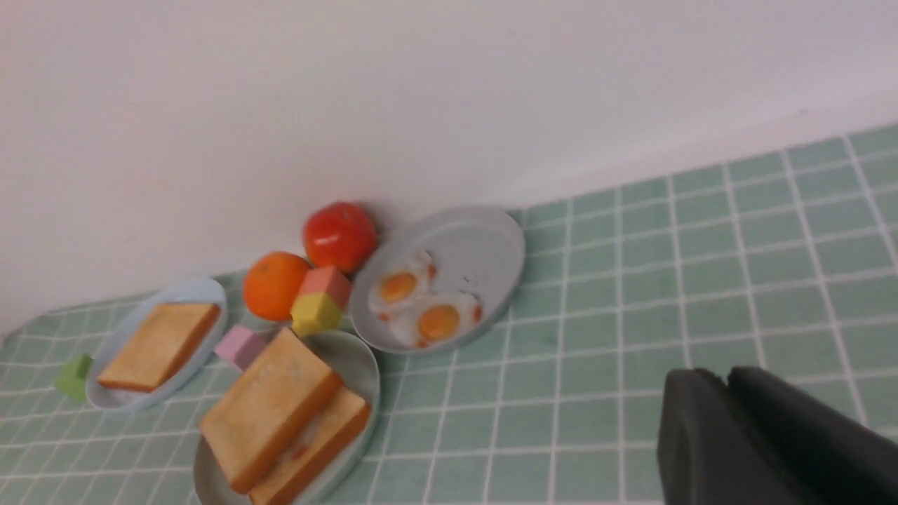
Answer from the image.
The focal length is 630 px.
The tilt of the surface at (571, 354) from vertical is 90 degrees.
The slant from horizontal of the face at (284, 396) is 10 degrees.
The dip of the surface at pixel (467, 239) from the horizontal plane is 2 degrees.
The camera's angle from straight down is 53 degrees.
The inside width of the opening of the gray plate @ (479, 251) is 17.4 cm.
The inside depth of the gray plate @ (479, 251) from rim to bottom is 1.4 cm.
